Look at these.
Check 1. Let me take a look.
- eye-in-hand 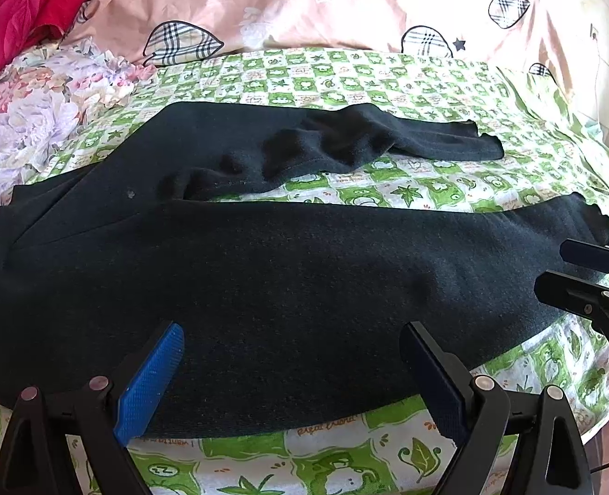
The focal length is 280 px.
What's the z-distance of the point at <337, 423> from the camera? 11.9 centimeters
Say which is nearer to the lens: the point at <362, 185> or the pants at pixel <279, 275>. The pants at pixel <279, 275>
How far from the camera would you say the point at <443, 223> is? 20.6 centimeters
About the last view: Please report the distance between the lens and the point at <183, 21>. 41.7 centimeters
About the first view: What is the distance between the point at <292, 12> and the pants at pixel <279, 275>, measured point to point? 54.3 centimeters
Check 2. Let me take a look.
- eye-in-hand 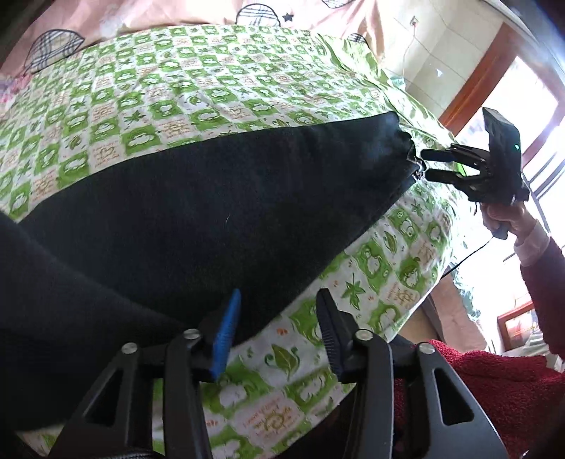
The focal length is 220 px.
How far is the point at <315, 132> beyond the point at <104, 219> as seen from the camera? 9.1 centimeters
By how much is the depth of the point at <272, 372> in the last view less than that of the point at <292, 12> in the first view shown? 31.3 centimeters
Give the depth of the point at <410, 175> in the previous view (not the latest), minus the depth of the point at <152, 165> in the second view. 11.4 centimeters
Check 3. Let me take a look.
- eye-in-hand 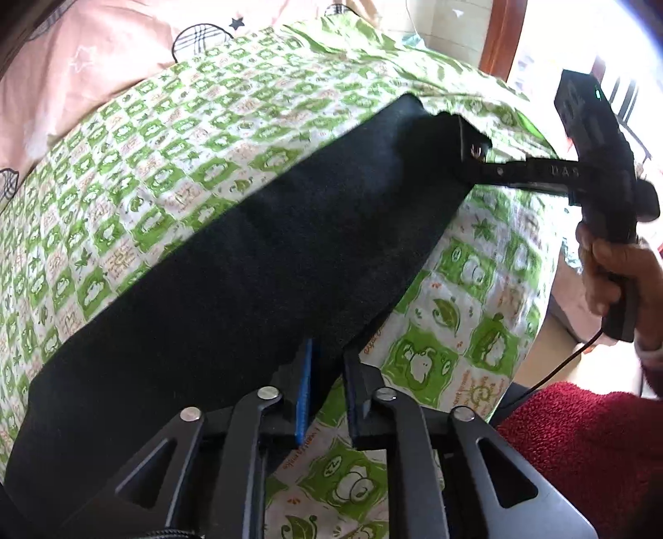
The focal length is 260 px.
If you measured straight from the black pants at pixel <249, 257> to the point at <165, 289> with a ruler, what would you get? 6.0 centimeters
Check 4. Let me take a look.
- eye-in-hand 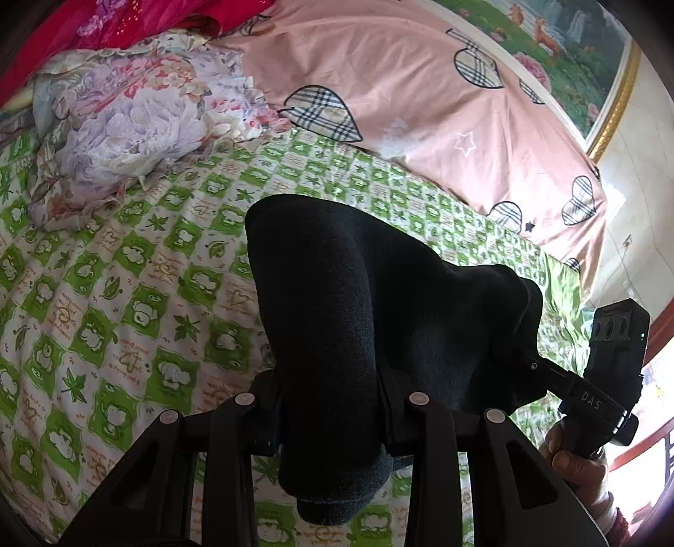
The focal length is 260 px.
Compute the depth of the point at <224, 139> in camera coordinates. 35.2 centimeters
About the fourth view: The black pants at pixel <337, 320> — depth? 9.6 centimeters
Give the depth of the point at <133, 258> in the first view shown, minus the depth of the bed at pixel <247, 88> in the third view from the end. -9.2 centimeters
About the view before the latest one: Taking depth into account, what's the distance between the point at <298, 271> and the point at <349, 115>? 20.8 centimeters
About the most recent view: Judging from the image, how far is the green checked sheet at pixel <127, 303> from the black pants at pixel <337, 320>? 19.3 centimeters
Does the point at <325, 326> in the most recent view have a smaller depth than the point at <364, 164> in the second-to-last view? Yep
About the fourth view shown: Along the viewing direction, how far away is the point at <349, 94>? 42.0 centimeters
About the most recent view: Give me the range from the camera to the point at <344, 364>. 8.6 centimeters
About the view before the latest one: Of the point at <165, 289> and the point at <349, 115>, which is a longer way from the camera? The point at <349, 115>
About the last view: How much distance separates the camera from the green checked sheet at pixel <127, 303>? 17.2 centimeters
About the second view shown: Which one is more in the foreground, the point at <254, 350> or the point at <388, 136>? The point at <254, 350>
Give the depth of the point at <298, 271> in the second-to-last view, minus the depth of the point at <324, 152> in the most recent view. -30.7 centimeters
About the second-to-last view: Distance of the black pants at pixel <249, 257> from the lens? 15.4 centimeters
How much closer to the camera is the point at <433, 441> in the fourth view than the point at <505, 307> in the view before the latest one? 8.6 centimeters
